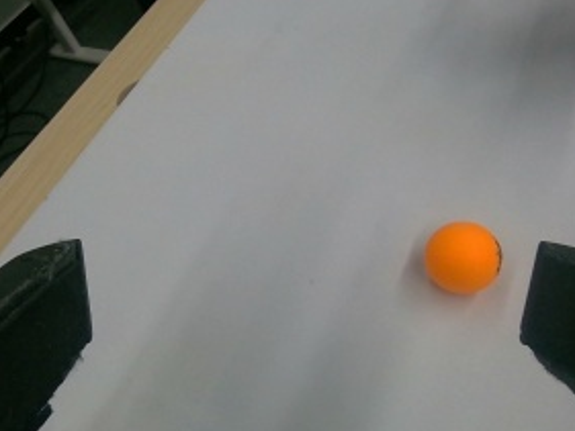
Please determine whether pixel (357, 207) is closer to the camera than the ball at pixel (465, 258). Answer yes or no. No
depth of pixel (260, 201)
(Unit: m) ~0.329 m
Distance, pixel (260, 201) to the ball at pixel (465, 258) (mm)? ~149 mm
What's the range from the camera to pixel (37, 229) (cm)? ~35.2 cm
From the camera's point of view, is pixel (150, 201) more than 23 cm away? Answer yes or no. Yes
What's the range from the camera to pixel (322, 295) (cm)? ~28.0 cm
